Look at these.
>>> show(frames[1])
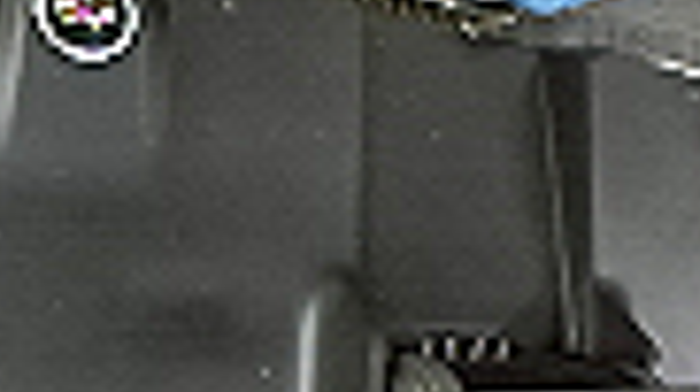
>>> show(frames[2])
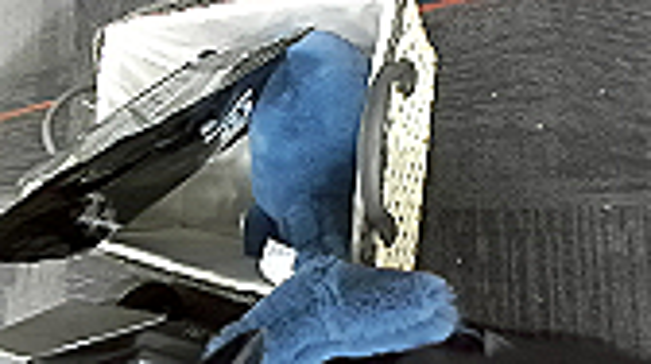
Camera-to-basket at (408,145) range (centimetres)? Approximately 34 cm.
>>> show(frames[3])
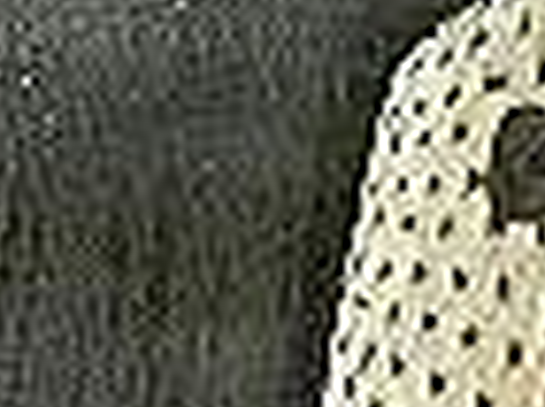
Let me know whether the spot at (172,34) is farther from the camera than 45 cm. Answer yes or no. No.
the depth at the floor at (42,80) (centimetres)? Approximately 28 cm.
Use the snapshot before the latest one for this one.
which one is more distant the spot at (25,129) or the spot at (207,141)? The spot at (25,129).
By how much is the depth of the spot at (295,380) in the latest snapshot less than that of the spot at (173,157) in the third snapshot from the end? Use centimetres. 11 cm.
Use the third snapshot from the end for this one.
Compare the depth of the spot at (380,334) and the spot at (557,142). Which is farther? The spot at (557,142).
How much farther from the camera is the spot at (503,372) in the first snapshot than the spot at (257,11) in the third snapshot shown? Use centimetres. 9 cm.
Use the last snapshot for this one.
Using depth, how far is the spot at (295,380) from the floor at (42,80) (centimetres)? Approximately 15 cm.
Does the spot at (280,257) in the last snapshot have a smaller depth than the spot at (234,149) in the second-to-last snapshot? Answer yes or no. Yes.
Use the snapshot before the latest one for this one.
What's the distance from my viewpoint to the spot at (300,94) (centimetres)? Approximately 33 cm.
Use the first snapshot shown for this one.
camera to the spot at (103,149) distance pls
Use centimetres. Approximately 39 cm.
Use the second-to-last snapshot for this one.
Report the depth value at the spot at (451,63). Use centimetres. Approximately 41 cm.
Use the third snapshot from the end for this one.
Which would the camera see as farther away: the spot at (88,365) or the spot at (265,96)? The spot at (265,96).
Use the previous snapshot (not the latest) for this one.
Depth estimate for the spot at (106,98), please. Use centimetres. Approximately 43 cm.
